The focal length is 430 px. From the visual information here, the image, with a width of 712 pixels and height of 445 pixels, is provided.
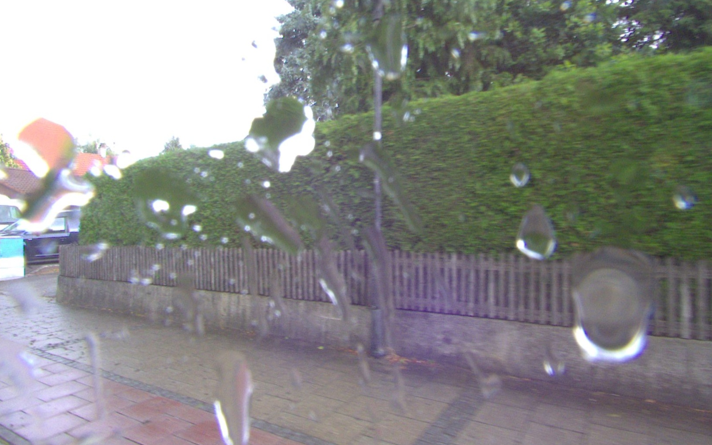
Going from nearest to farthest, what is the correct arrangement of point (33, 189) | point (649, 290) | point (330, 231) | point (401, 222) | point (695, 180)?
point (695, 180), point (649, 290), point (401, 222), point (330, 231), point (33, 189)

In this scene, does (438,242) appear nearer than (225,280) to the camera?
Yes

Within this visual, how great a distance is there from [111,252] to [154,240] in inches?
52.0

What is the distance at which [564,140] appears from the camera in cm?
351

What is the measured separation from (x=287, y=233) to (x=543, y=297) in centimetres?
296

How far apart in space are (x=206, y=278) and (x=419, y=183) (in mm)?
3539

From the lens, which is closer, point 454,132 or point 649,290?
point 649,290

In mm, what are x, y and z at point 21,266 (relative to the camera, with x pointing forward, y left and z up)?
(12605, 9810, -1246)

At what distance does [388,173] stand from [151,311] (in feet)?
15.1

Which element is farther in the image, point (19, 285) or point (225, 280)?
point (19, 285)

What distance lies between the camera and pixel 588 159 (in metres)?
3.41

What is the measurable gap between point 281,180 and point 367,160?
124 centimetres

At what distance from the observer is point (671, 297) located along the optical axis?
318 centimetres

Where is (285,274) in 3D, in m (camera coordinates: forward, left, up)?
(5.31, 0.88, -0.63)

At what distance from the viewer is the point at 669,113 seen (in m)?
3.14

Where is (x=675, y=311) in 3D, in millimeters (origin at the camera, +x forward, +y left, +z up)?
(3131, -2363, -635)

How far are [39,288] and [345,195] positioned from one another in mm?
9409

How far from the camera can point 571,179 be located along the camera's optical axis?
3.50m

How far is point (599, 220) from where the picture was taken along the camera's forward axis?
3.37 metres

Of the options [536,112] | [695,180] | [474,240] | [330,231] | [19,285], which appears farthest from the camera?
[19,285]

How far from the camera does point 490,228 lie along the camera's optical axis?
12.6 ft

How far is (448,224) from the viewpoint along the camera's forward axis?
160 inches

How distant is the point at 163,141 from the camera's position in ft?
210
